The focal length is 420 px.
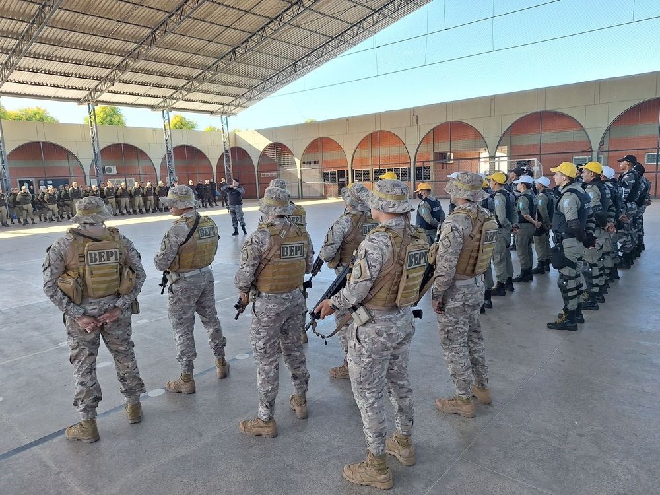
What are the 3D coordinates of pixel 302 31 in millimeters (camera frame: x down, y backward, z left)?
(-9634, -18859, 1221)

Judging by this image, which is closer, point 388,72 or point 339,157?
point 388,72

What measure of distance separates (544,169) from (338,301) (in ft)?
79.7

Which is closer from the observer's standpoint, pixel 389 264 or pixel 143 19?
pixel 389 264

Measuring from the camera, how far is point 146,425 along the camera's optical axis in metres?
3.26

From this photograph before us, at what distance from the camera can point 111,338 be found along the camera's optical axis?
3145 millimetres

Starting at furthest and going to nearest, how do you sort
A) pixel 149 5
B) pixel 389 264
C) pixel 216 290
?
pixel 149 5, pixel 216 290, pixel 389 264

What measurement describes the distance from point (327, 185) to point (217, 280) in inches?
919

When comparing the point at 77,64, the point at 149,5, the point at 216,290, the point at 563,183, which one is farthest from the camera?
the point at 77,64

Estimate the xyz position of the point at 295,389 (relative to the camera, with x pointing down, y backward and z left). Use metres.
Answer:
(1.17, -3.47, 0.28)

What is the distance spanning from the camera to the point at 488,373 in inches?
153

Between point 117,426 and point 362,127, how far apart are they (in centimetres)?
2589

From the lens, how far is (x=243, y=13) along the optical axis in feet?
54.1

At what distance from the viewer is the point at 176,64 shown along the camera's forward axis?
779 inches

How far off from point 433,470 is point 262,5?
17584 millimetres

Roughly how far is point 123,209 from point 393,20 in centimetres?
1636

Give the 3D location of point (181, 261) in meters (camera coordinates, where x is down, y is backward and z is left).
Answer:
(0.12, -3.67, 1.28)

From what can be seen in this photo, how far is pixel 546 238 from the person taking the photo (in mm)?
7469

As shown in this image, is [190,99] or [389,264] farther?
[190,99]

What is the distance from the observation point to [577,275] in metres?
4.90

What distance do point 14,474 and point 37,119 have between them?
61793 millimetres

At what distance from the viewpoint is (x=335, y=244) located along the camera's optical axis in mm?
4086

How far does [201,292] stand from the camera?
3807mm
